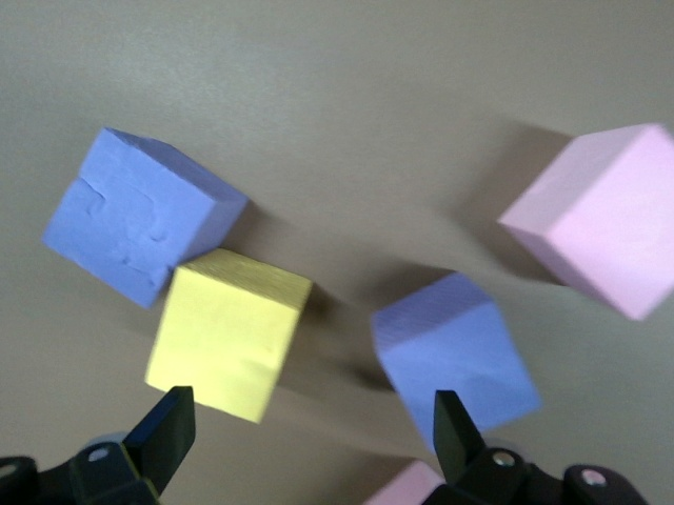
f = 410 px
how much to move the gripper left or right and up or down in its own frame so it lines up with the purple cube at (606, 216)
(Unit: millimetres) Right: 125 mm, then up: 79 mm
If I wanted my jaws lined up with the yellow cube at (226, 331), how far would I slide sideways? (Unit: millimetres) Left: 43 mm
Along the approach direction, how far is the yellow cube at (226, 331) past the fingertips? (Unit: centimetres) About 2.8 cm
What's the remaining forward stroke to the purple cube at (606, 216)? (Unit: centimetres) About 1.8 cm
